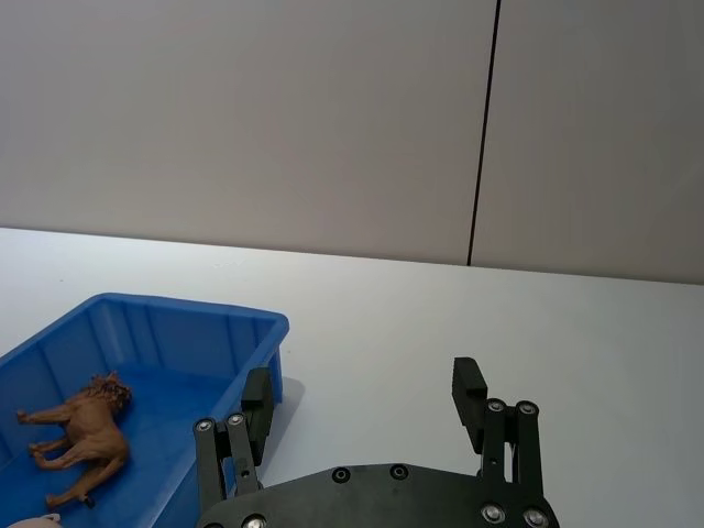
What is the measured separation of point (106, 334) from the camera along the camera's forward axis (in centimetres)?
37.2

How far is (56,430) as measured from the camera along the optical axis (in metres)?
0.322

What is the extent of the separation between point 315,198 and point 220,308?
0.875 ft

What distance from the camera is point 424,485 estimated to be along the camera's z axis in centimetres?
10.8

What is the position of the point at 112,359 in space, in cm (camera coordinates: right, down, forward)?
(-21.1, 8.4, 38.1)

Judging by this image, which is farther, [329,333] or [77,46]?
[77,46]

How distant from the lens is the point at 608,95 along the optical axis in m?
0.449

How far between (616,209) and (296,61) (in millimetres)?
411

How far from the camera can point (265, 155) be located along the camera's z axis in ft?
1.864

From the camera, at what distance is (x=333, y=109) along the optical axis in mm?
523

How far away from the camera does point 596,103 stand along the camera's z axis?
1.493 ft

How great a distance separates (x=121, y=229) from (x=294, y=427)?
49.4 cm

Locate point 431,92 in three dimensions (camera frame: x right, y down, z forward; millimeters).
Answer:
(92, -195, 490)

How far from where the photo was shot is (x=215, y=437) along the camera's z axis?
0.141m

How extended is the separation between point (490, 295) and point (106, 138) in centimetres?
55.6

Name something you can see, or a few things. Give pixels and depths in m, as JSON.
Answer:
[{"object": "blue box", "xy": [257, 327], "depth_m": 0.340}, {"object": "brown animal doll", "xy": [81, 437], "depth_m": 0.293}]

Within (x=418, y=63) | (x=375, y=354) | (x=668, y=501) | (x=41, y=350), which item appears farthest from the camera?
(x=418, y=63)

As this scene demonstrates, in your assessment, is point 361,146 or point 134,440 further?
point 361,146
